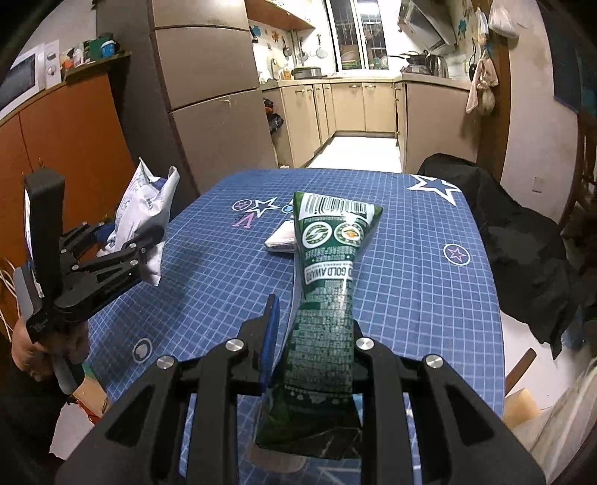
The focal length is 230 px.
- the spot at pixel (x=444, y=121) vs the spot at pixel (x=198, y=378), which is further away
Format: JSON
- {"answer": "spot at pixel (x=444, y=121)"}
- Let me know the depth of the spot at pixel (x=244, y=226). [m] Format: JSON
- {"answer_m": 0.374}
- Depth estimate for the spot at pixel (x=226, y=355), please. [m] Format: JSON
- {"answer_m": 0.071}
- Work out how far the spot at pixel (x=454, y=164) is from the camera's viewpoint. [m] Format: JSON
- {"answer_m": 0.942}
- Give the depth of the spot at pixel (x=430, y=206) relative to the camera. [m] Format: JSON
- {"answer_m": 0.347}
